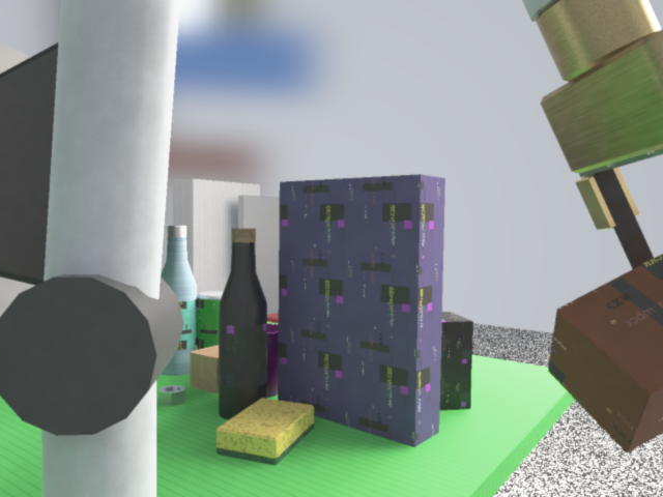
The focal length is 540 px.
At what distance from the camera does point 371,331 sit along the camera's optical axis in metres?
0.614

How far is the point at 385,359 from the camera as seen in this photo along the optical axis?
60.3 cm

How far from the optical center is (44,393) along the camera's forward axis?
26.8 centimetres

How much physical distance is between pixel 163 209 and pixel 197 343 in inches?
23.07

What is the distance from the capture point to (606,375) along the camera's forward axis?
31.9cm

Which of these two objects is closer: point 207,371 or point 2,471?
point 2,471

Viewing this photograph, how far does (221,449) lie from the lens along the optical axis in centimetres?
55.1

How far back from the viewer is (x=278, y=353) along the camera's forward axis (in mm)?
706

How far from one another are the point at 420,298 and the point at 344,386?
148 millimetres

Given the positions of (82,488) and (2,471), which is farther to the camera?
(2,471)

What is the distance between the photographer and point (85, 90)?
10.88 inches

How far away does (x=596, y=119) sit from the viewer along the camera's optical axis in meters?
0.353

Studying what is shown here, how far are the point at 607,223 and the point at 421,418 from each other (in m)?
0.296

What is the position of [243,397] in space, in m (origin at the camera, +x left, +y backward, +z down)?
(0.105, -0.646, 0.178)

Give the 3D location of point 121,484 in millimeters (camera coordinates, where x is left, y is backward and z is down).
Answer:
(115, -294, 130)

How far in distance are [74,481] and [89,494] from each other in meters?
0.011

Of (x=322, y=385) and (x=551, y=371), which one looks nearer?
(x=551, y=371)
